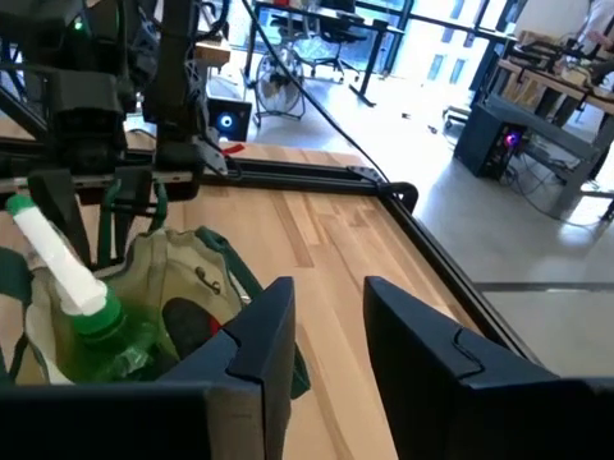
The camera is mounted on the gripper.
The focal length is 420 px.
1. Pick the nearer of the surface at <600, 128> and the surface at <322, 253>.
The surface at <322, 253>
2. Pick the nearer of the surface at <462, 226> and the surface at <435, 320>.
The surface at <435, 320>
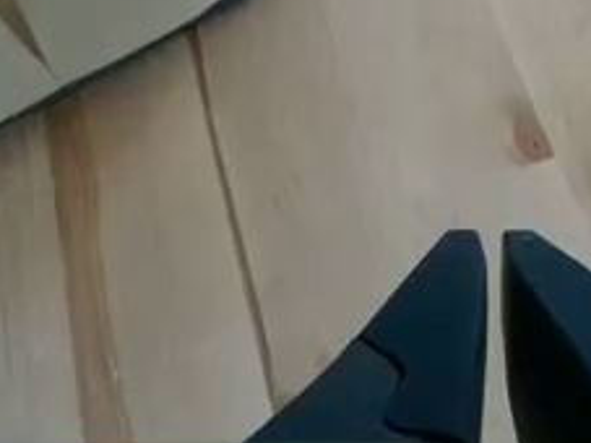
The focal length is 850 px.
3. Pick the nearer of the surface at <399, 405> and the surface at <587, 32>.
The surface at <399, 405>
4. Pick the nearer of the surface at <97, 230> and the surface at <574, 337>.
The surface at <574, 337>
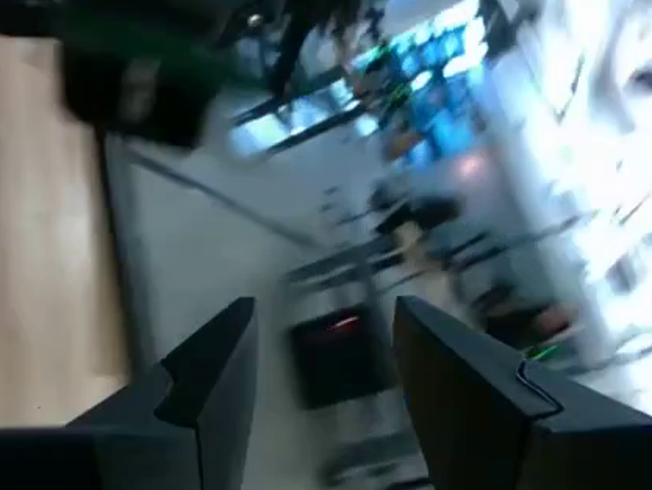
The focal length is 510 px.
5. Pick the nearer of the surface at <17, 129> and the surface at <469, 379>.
The surface at <469, 379>
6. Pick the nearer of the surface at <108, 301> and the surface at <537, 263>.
The surface at <108, 301>
